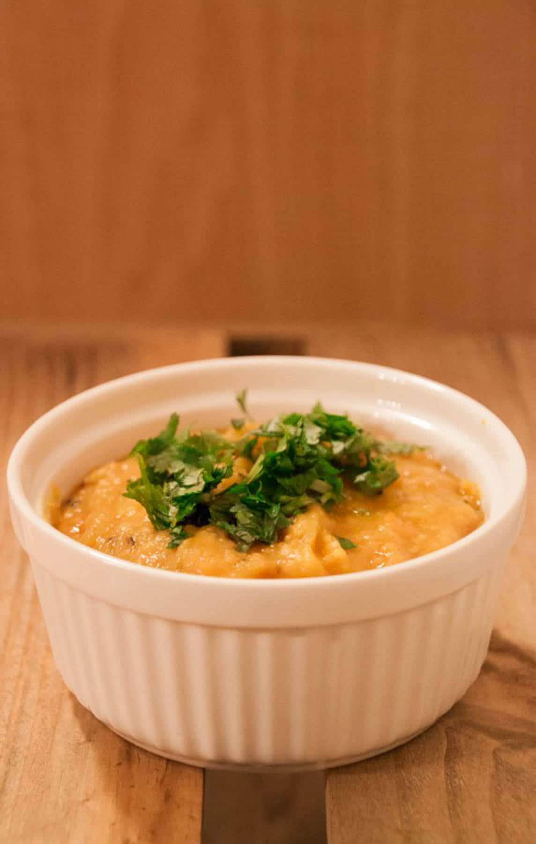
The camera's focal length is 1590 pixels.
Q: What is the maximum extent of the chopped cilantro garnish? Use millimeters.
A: 61 mm
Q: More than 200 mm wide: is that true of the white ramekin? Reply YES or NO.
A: NO
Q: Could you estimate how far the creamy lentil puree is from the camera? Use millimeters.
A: 317 mm
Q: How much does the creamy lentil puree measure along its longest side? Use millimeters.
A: 88 mm
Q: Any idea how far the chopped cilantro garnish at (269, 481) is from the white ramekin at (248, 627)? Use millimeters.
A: 45 mm
